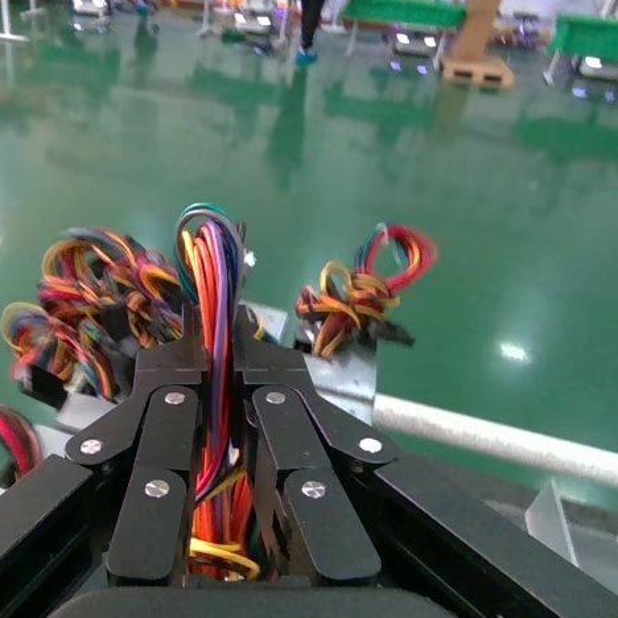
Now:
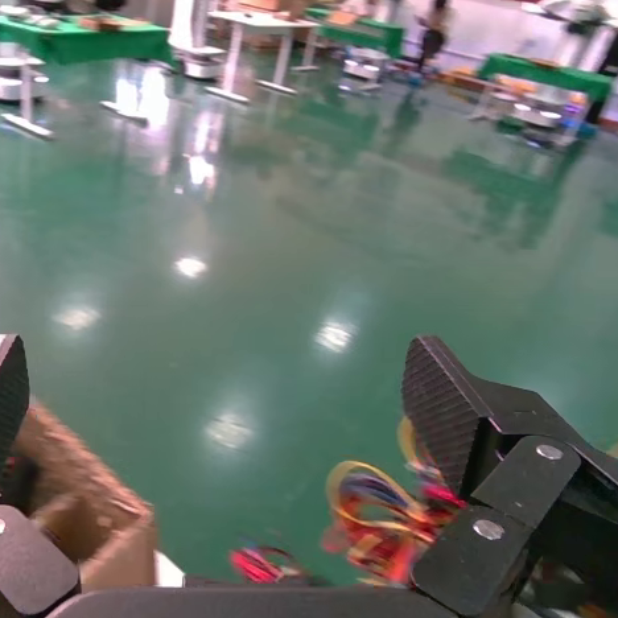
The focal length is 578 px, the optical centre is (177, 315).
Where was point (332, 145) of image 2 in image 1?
[79, 86]
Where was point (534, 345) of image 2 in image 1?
[287, 222]
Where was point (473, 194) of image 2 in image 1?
[215, 105]
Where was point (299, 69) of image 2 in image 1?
[27, 14]
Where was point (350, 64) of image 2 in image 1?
[77, 1]
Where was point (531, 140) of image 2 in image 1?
[255, 46]
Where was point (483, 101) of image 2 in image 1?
[206, 17]
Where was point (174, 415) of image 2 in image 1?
out of view
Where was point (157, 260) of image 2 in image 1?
out of view
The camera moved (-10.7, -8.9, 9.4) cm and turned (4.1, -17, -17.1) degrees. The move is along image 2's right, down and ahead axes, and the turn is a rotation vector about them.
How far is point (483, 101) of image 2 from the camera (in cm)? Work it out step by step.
Match in image 1: (206, 17)
Lens distortion: small
Without the rotation = (206, 17) rotated by (-4.1, 17, 17.1) degrees = (467, 94)
Shift in x = 467 - 483 = -16 px
Pixels from centre = 467 - 177 = 290 px
Depth = (focal length * move right - pixels from centre * move ahead) / shift = (578 * (-10.7) - 290 * 9.4) / (-16) = (-6184.6 - 2726) / (-16) = -8910.6 / (-16) = 556.9 cm
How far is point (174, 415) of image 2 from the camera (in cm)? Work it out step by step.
Match in image 1: out of view, so can't triangulate
Estimated depth ≈ 173.3 cm
